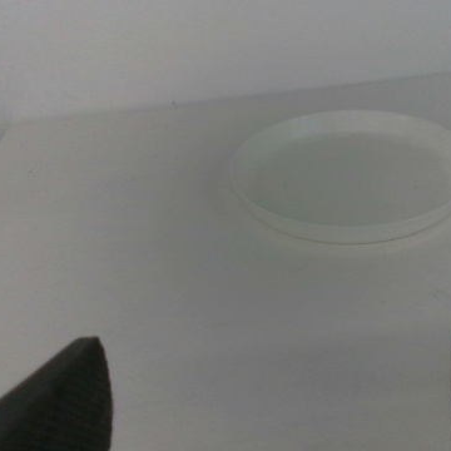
How long is a straight line from the fingertips to the white bowl at 353,174?
Options: 0.348 meters | 0.505 meters | 0.239 meters | 0.732 meters
Answer:
0.348 meters
